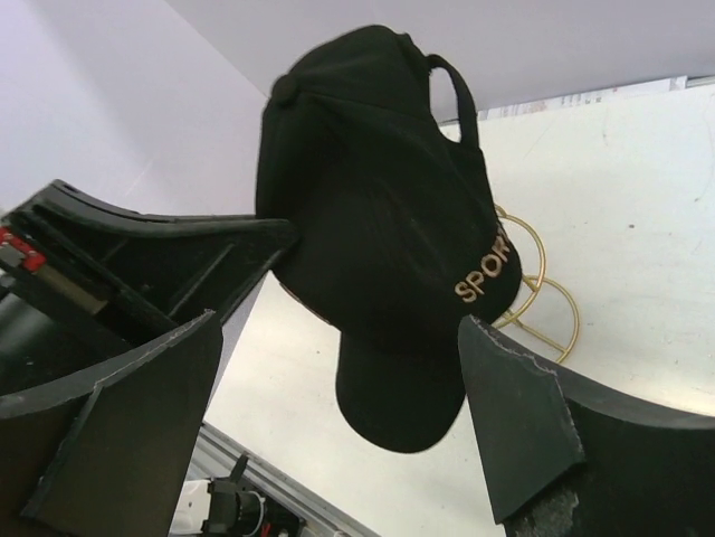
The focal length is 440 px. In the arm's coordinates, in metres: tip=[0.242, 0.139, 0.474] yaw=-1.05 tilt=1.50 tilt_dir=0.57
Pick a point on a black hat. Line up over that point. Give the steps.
Black hat: pixel (406, 252)
Spot straight below the gripper: (614, 489)
Offset right in the image ≈ -0.001 m
Offset up in the image ≈ 0.062 m
Image right, in the arm's axes = (cos(yaw), sin(yaw)) = (cos(-1.05), sin(-1.05)) = (0.498, -0.867)
Image up, in the arm's axes = (-sin(yaw), cos(yaw)) = (0.867, 0.498)
Move = offset right * image right + offset up * image up = -0.001 * (0.498, -0.867) + 0.062 * (0.867, 0.498) = (0.053, 0.032) m
New position = tip + move = (0.242, 0.139) + (0.053, 0.032) = (0.295, 0.171) m
Distance to move = sqrt(0.053^2 + 0.032^2) = 0.062 m
Already lined up (within 0.02 m)? 0.062 >= 0.02, so no
